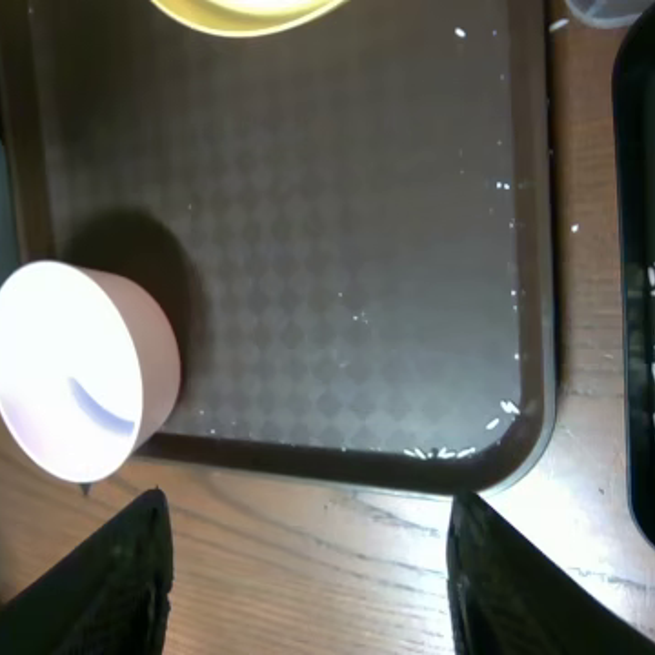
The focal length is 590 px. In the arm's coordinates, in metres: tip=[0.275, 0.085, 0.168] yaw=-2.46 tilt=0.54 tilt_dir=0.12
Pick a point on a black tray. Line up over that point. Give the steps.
Black tray: pixel (297, 173)
Going straight down, the gripper lands at: (494, 352)
Offset right in the image ≈ -0.093 m
Offset up in the image ≈ 0.078 m
Image right, in the arm's axes = (cos(yaw), sin(yaw)) = (cos(-2.46), sin(-2.46)) = (-0.777, -0.630)
Image up, in the arm's axes = (-sin(yaw), cos(yaw)) = (0.630, -0.777)
Move = offset right × image right + offset up × image up = -0.093 × (-0.777, -0.630) + 0.078 × (0.630, -0.777) = (0.121, -0.002) m
New position = tip + move = (0.275, 0.085) + (0.121, -0.002) = (0.396, 0.083) m
Distance to move = √(0.121² + (-0.002)²) = 0.121 m
Lined up to begin with (within 0.02 m)? 0.121 ≥ 0.02, so no
